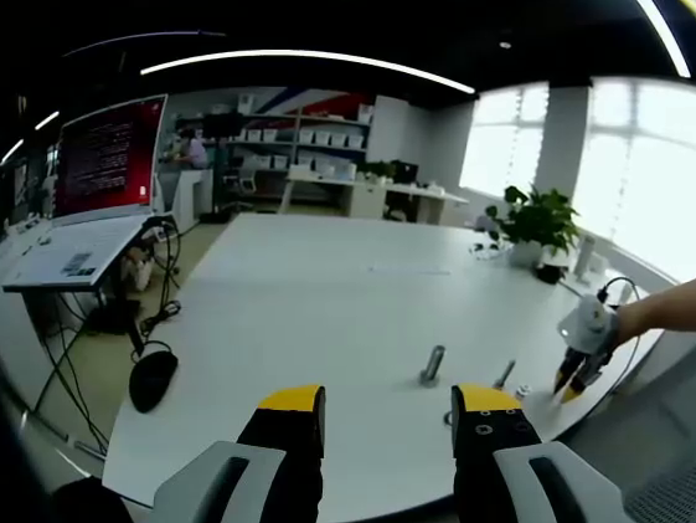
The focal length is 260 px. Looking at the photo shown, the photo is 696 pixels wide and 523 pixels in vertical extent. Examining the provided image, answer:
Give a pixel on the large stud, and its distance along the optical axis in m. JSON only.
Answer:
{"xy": [433, 365], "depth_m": 0.347}

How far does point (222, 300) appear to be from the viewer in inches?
20.25

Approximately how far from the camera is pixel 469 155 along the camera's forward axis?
393.1 centimetres

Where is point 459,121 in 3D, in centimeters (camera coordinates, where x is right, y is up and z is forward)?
(203.2, 271.3, 417.8)

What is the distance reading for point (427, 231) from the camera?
1.238m

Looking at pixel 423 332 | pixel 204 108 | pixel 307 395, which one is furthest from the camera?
pixel 204 108

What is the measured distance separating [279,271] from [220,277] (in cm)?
15.9

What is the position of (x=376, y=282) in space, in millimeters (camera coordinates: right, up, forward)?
(73, -54, 668)

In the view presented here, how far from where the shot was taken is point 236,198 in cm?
438.8

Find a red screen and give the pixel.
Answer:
(113,154)

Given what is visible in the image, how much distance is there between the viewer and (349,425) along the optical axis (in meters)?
0.284

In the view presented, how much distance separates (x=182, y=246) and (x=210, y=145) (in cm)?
212.6

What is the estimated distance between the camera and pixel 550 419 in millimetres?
263

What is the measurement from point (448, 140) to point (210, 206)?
4501 mm

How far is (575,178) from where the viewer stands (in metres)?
1.877

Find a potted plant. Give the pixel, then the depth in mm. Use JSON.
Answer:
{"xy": [535, 222], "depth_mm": 844}

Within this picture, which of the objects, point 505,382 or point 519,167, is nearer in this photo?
point 505,382

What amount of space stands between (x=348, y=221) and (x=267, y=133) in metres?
4.726

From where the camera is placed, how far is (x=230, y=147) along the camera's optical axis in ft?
15.674

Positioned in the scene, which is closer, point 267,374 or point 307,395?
point 307,395
